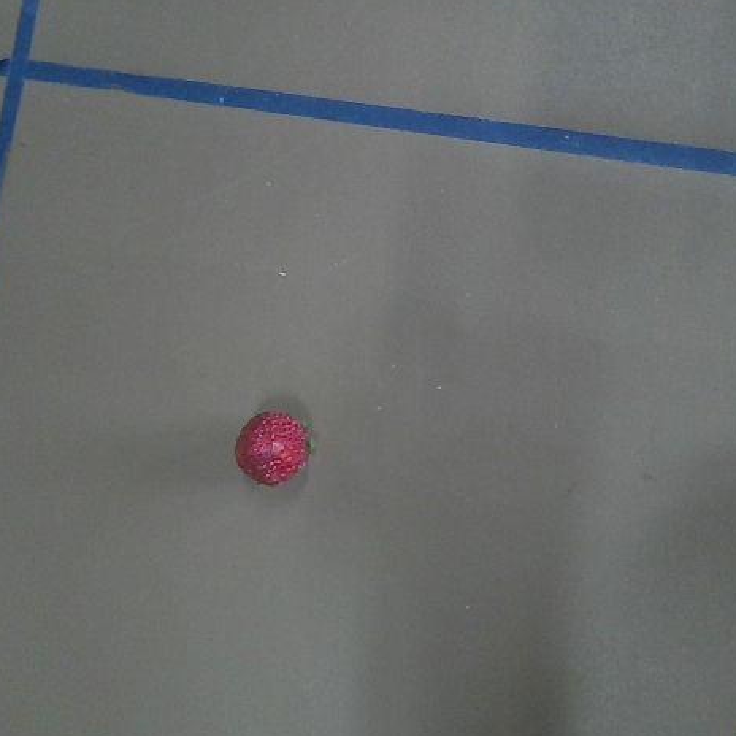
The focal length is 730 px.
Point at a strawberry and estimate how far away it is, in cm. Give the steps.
Location: (273, 443)
Endpoints: (246, 473), (297, 422)
Apparent span = √((297 - 246)² + (473 - 422)²) = 72 px
Physical span ≈ 3.0 cm
Distance = focal length × physical span / apparent span = 730 × 3.0 / 72 = 30.4 cm
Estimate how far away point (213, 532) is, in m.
0.343
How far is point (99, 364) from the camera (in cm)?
35.4
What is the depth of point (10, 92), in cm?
36.6
